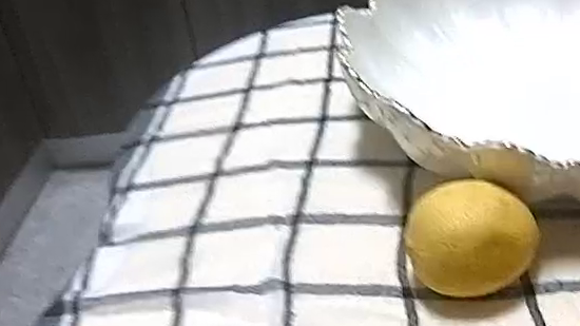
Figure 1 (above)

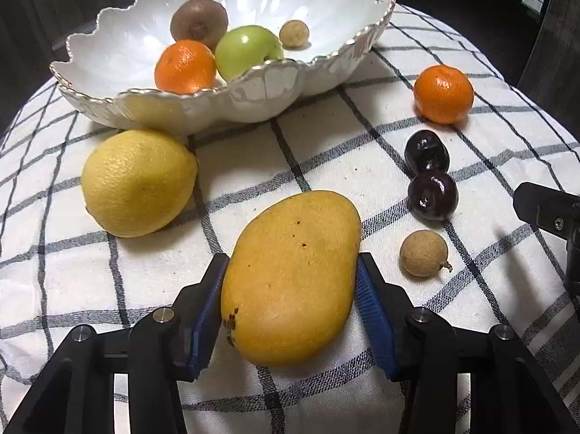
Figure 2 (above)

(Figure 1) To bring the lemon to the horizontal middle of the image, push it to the left.
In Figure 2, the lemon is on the left.
